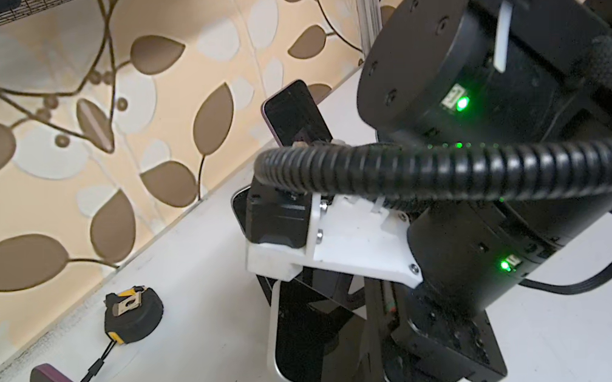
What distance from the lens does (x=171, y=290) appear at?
0.534 metres

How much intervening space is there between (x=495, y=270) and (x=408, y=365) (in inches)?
2.29

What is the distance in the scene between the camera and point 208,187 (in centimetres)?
71.3

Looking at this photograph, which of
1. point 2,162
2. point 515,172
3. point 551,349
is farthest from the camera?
point 2,162

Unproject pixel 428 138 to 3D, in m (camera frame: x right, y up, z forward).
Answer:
(0.042, 0.017, 0.139)

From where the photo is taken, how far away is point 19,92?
483 mm

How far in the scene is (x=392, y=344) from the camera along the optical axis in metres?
0.190

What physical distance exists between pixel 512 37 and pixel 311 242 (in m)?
0.115

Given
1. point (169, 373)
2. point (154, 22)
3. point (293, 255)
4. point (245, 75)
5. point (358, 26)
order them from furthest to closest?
point (358, 26) → point (245, 75) → point (154, 22) → point (169, 373) → point (293, 255)

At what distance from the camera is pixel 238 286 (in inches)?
20.05

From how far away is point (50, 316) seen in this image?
1.864 ft

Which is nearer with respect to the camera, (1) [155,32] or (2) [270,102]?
(2) [270,102]

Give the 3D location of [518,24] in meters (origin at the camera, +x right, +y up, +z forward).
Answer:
(0.068, 0.050, 0.129)

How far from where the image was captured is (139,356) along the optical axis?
0.468m

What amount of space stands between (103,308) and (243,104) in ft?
1.237

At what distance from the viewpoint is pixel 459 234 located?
0.623ft

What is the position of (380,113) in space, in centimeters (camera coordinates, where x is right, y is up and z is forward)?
(2.7, 2.6, 14.7)

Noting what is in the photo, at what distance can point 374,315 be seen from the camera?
20.3 cm

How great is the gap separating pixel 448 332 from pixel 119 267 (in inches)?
22.08

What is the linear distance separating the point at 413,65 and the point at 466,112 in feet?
0.078

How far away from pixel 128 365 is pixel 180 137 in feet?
1.060

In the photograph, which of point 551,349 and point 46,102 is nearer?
point 551,349
